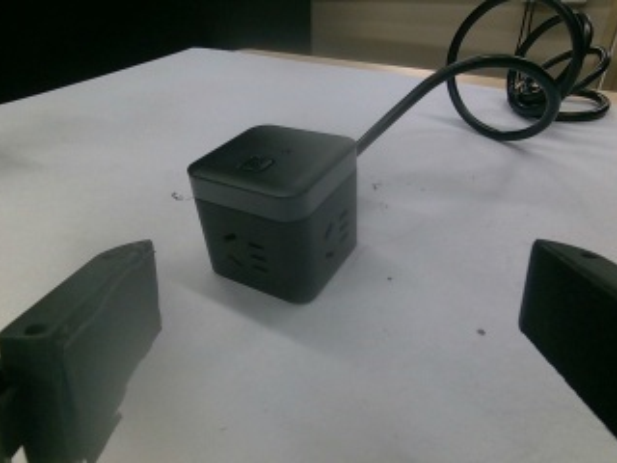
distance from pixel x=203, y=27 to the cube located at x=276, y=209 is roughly 107.0 cm
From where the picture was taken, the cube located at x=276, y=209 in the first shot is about 16.1 cm away.
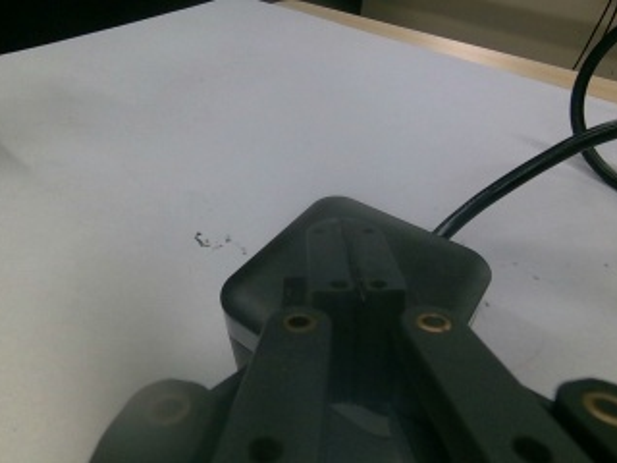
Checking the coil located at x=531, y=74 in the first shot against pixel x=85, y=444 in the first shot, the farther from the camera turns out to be the coil located at x=531, y=74 in the first shot.
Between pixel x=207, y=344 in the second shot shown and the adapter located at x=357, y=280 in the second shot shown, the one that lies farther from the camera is pixel x=207, y=344 in the second shot shown.
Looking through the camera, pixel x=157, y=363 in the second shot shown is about 16.1 cm away.
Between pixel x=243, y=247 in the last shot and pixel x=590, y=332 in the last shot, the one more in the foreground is pixel x=590, y=332 in the last shot.
